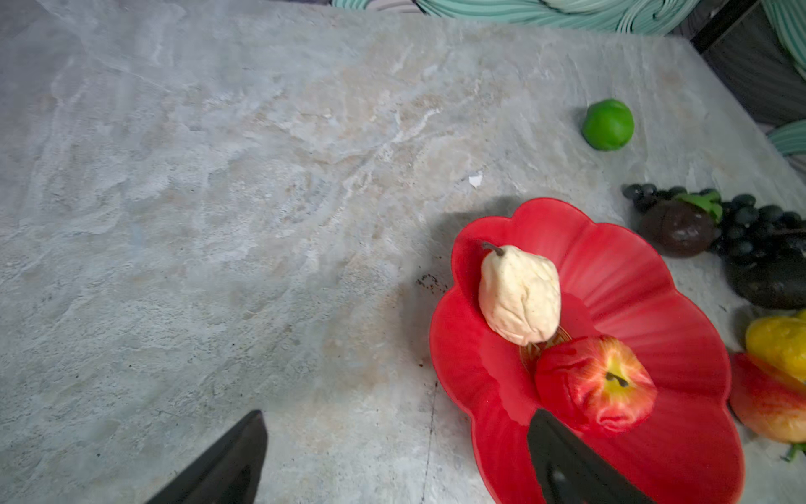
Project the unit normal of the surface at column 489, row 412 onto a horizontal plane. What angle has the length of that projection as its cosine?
About 44°
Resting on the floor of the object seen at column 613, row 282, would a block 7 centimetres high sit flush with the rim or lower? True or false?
False
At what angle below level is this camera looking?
About 62°
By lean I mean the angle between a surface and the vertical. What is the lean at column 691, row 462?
About 46°
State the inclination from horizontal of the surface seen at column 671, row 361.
About 48°
